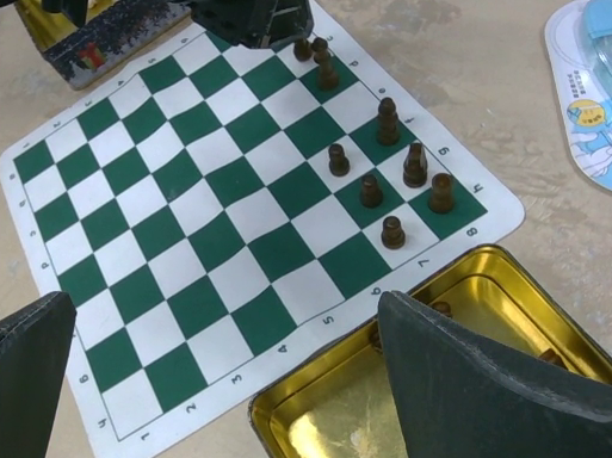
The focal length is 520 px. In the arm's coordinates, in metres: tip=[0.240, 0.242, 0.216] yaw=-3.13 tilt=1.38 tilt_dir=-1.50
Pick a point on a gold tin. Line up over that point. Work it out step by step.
Gold tin: at (323, 413)
Going straight down, the gripper lands at: (333, 413)
Offset right in the picture ≈ -0.006 m
Offset up in the picture ≈ 0.000 m
Picture right, in the arm's axes = (cos(yaw), sin(yaw)) = (cos(-3.13), sin(-3.13)) = (-1.000, -0.012)
Picture up, in the arm's axes = (-sin(yaw), cos(yaw)) = (0.012, -1.000)
Move = offset right × picture right + offset up × picture up = -0.006 × (-1.000, -0.012) + 0.000 × (0.012, -1.000) = (0.006, 0.000) m
Target = tip + move = (0.240, 0.242) + (0.006, 0.000) = (0.246, 0.242) m
Distance to move = √(0.006² + 0.000²) = 0.006 m
Already lined up (within 0.02 m)? 0.006 < 0.02, so yes
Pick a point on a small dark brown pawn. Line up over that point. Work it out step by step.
Small dark brown pawn: at (394, 237)
Going straight down, the gripper lands at: (333, 413)
Offset right in the picture ≈ 0.052 m
Offset up in the picture ≈ 0.106 m
Picture right, in the arm's axes = (cos(yaw), sin(yaw)) = (cos(-3.13), sin(-3.13)) = (-1.000, -0.012)
Picture up, in the arm's axes = (-sin(yaw), cos(yaw)) = (0.012, -1.000)
Move = offset right × picture right + offset up × picture up = 0.052 × (-1.000, -0.012) + 0.106 × (0.012, -1.000) = (-0.051, -0.107) m
Target = tip + move = (0.240, 0.242) + (-0.051, -0.107) = (0.189, 0.135) m
Distance to move = √((-0.051)² + (-0.107)²) = 0.119 m
Already lined up (within 0.02 m)? 0.119 ≥ 0.02, so no
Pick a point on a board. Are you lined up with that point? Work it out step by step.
Board: at (201, 235)
Going straight down, the gripper lands at: (333, 413)
Offset right in the picture ≈ -0.088 m
Offset up in the picture ≈ 0.138 m
Picture right, in the arm's axes = (cos(yaw), sin(yaw)) = (cos(-3.13), sin(-3.13)) = (-1.000, -0.012)
Picture up, in the arm's axes = (-sin(yaw), cos(yaw)) = (0.012, -1.000)
Move = offset right × picture right + offset up × picture up = -0.088 × (-1.000, -0.012) + 0.138 × (0.012, -1.000) = (0.090, -0.137) m
Target = tip + move = (0.240, 0.242) + (0.090, -0.137) = (0.330, 0.105) m
Distance to move = √(0.090² + (-0.137)²) = 0.164 m
Lined up (within 0.02 m)? 0.164 ≥ 0.02, so no
